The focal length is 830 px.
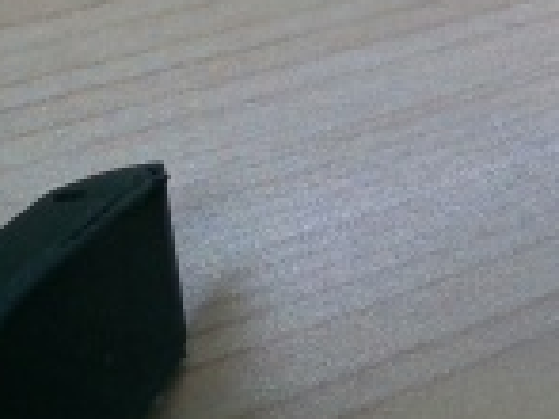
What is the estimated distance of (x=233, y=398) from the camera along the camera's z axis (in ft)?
0.338

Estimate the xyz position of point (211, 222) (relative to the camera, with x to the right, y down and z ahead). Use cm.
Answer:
(-0.8, 0.2, 11.2)

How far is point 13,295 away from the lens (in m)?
0.071

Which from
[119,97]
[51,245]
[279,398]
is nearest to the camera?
[51,245]

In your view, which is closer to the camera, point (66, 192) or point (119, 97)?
point (66, 192)

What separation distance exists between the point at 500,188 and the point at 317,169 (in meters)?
0.025

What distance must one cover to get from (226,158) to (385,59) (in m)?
0.026

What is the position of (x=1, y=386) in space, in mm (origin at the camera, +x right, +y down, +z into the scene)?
(-20, 13, 69)

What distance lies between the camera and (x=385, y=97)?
11.5cm

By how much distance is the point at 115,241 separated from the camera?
8.3 centimetres

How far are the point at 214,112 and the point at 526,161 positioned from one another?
0.044 m

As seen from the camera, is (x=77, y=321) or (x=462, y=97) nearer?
(x=77, y=321)

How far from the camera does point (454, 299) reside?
10.2 cm

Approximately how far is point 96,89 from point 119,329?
0.050 metres

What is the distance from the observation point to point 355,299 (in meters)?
0.104

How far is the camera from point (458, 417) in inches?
3.79

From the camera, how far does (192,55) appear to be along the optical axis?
0.405 ft

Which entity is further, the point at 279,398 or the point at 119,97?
the point at 119,97

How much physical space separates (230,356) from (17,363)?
0.123 ft

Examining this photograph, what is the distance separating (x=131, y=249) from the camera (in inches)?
3.37

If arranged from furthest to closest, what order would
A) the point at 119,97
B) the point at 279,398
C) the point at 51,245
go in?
the point at 119,97
the point at 279,398
the point at 51,245

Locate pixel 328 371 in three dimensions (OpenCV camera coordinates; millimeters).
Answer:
(6, 19, 102)

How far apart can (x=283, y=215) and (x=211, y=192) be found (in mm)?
10
